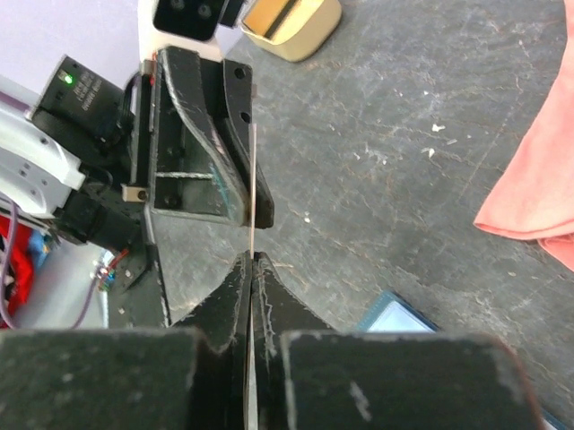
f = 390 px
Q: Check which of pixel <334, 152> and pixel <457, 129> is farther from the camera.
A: pixel <334, 152>
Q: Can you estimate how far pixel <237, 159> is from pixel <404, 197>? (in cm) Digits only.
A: 17.7
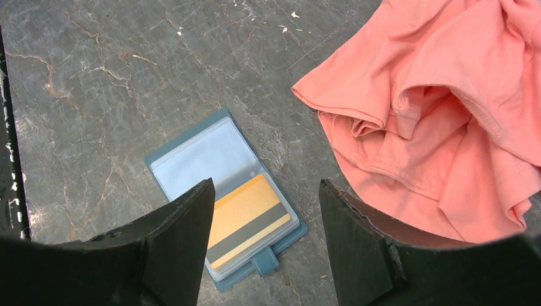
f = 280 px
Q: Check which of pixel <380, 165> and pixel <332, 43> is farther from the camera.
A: pixel <332, 43>
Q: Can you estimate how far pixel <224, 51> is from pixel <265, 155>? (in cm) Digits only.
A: 13.8
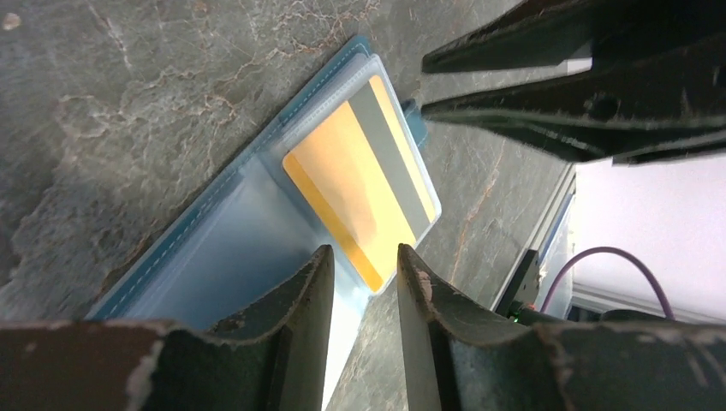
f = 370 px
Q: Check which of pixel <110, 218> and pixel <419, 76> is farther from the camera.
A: pixel <419, 76>
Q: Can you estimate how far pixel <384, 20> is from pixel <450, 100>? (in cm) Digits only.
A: 5.1
